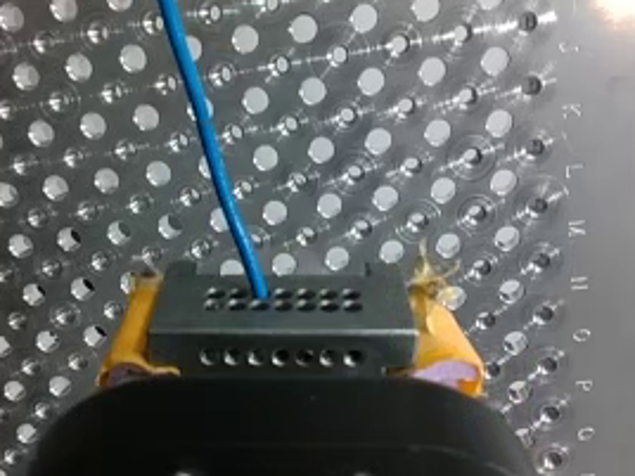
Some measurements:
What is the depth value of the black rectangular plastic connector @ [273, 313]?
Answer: Its depth is about 11.9 cm.
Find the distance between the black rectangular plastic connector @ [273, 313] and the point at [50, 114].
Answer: Somewhere around 17.0 cm.
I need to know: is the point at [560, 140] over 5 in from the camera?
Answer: Yes.
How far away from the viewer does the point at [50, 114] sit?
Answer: The depth is 25.3 cm.
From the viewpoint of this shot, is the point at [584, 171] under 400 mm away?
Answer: Yes.
